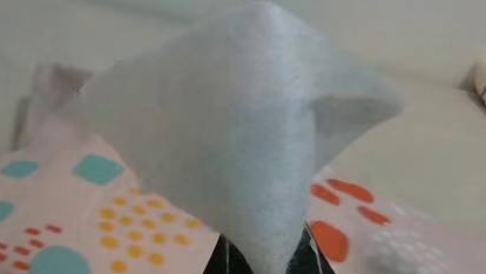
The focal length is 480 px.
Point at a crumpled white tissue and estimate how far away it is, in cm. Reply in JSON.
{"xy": [245, 131], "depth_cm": 7.8}
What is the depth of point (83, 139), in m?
0.329
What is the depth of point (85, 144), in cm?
32.2
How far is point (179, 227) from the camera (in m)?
0.280
